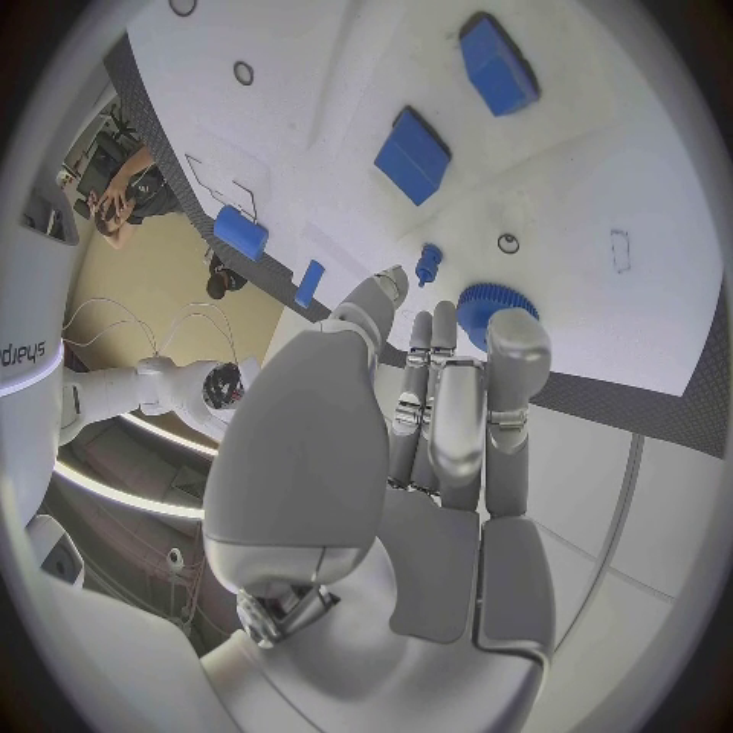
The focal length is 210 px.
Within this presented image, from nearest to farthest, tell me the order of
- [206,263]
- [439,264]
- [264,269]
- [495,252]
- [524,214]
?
[524,214] → [495,252] → [439,264] → [264,269] → [206,263]

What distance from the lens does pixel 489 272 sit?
0.105 metres

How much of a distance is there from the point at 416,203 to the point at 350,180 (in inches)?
2.04

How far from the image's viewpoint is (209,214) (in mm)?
221

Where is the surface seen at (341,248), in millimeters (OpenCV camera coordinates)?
(-25, -81, 162)

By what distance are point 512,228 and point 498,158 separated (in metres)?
0.032

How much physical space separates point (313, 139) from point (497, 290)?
0.121m

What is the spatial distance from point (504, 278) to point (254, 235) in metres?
0.238

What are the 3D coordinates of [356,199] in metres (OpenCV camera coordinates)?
(-0.008, -0.079, 0.106)

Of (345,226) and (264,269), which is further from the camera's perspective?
(264,269)

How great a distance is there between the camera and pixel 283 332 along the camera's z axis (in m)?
2.037

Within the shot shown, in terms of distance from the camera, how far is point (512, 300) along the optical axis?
0.102 metres

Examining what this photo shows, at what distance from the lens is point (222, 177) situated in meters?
0.106

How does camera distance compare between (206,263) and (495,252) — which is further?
(206,263)

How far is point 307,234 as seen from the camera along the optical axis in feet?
0.529

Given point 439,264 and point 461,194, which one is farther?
point 439,264

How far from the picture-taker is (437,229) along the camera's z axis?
10.0cm

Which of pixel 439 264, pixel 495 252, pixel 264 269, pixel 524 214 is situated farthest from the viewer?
pixel 264 269

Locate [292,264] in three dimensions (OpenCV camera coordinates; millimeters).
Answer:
(-110, -117, 265)

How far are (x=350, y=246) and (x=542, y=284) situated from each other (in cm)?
13.5

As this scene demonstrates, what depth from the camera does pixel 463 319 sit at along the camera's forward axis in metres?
0.141

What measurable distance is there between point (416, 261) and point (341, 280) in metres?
0.099

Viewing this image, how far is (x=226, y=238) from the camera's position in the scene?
0.183 m
